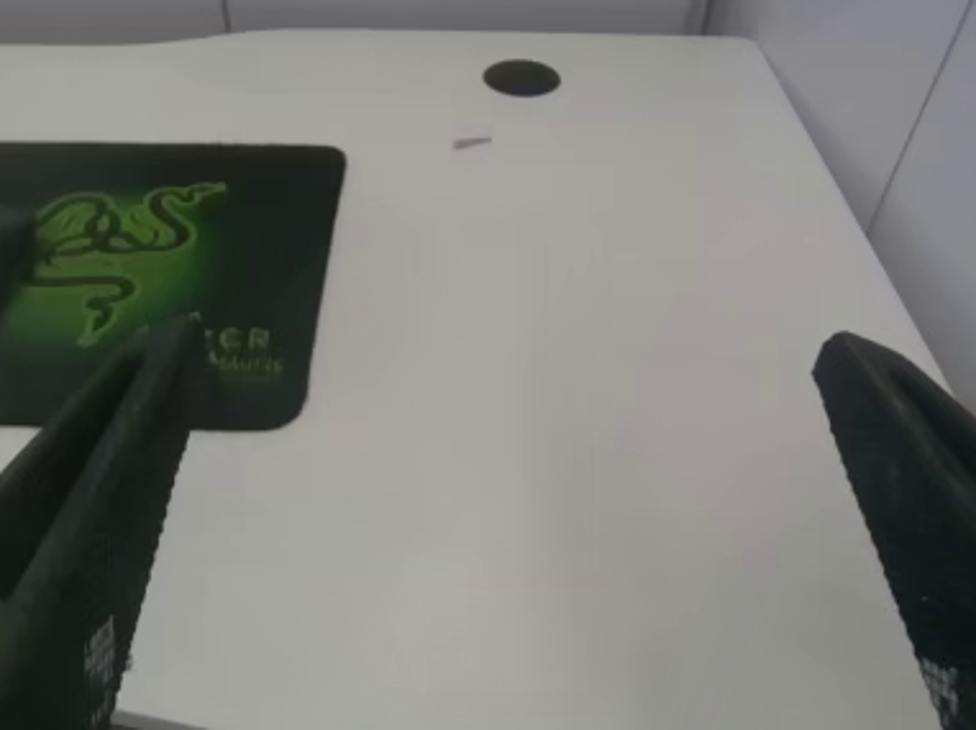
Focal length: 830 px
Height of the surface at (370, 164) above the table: 0cm
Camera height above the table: 29cm
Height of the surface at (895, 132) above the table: 5cm
